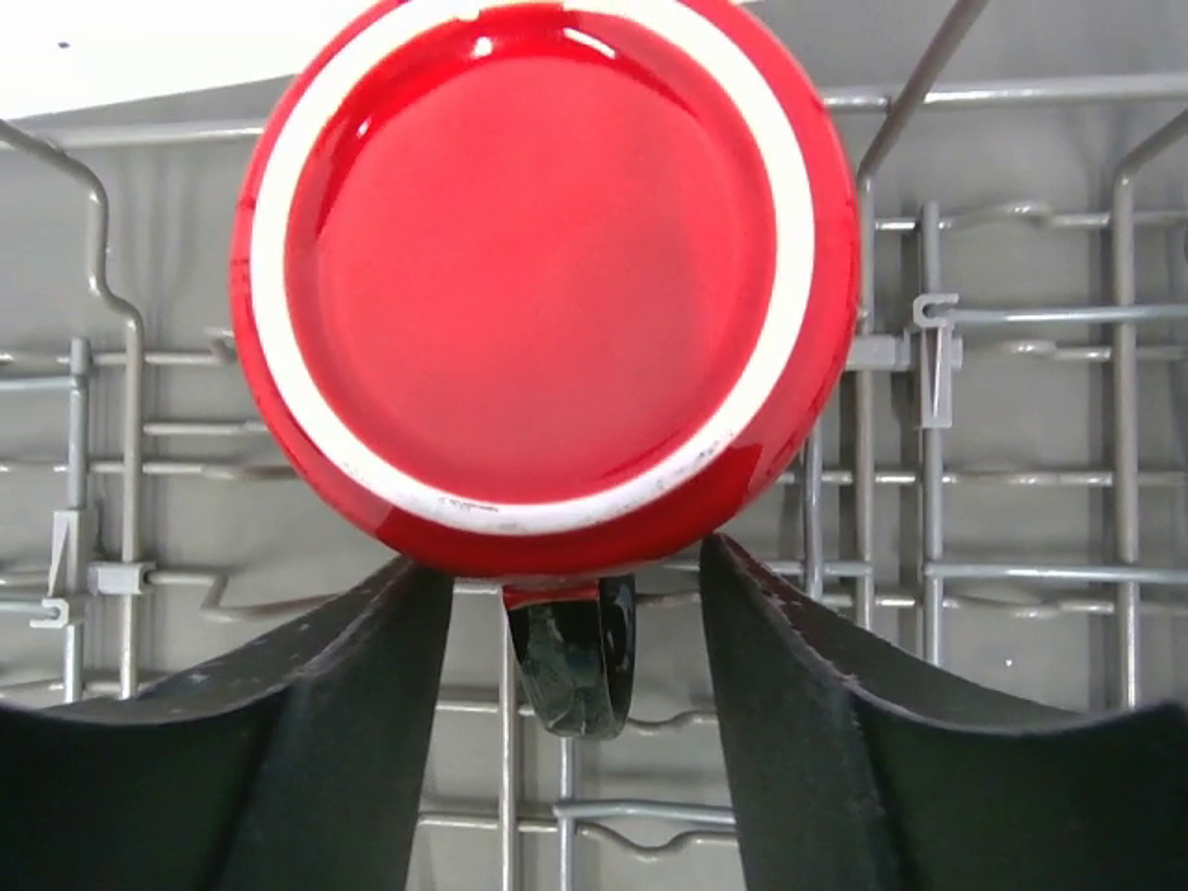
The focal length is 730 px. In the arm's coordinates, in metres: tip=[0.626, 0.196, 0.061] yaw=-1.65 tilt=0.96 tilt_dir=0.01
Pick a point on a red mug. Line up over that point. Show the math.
Red mug: pixel (546, 245)
Where the gripper would land: (575, 550)
Offset right in the image ~ 0.005 m, ignoring height (the point only appears left of the landing spot because of the viewpoint)
Offset up in the image ~ 0.042 m
Image right, in the arm's axes = (cos(yaw), sin(yaw)) = (cos(-1.65), sin(-1.65)) = (-0.079, -0.997)
Image up, in the arm's axes = (-sin(yaw), cos(yaw)) = (0.997, -0.079)
Move = offset right * image right + offset up * image up = 0.005 * (-0.079, -0.997) + 0.042 * (0.997, -0.079) = (0.041, -0.008) m
New position = tip + move = (0.626, 0.196) + (0.041, -0.008) = (0.667, 0.188) m
Length of the move = sqrt(0.041**2 + (-0.008)**2) = 0.042 m
Lined up already (within 0.02 m)? 0.042 >= 0.02, so no
